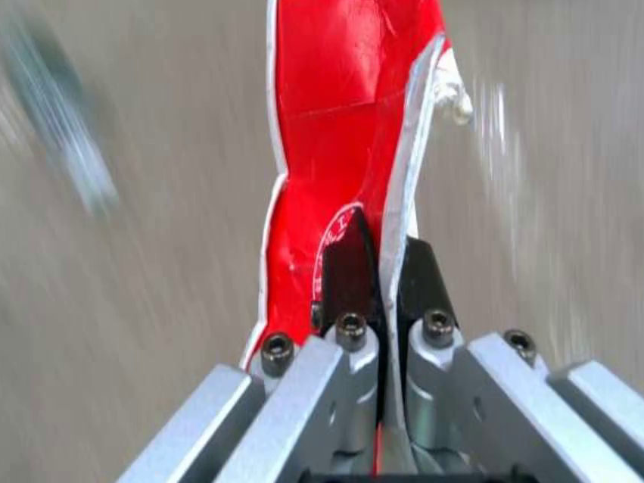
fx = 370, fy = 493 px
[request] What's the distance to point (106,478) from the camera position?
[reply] 0.298 m
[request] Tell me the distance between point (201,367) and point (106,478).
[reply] 0.093 m
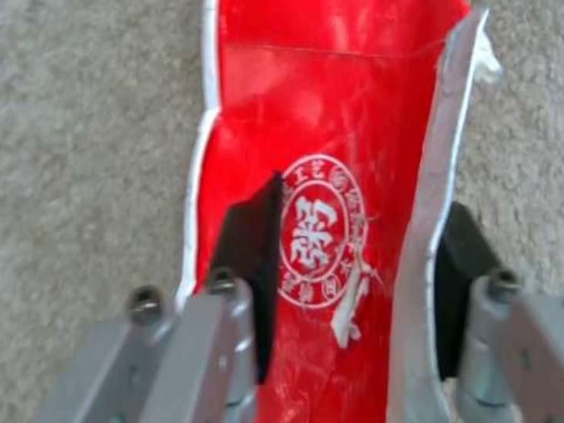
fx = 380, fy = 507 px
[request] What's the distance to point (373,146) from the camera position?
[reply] 0.126 m
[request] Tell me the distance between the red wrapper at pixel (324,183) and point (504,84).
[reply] 0.076 m
